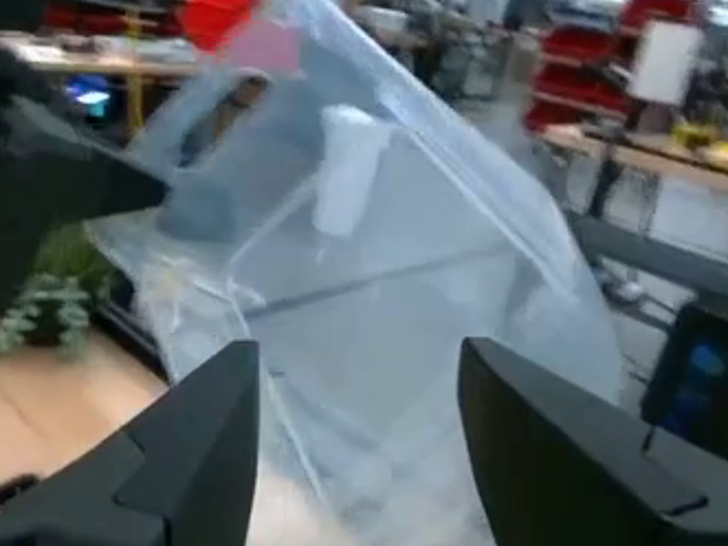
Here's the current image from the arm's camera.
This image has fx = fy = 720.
Looking at point (564, 78) and point (265, 258), the one further back is point (564, 78).
The depth of point (108, 364) is 583 millimeters.
Point (553, 38) lies at roughly 4918 millimeters from the camera.
The distance from the camera to point (117, 190) is 300 millimeters.
Measured from the camera, point (185, 269) is 330 millimeters away.
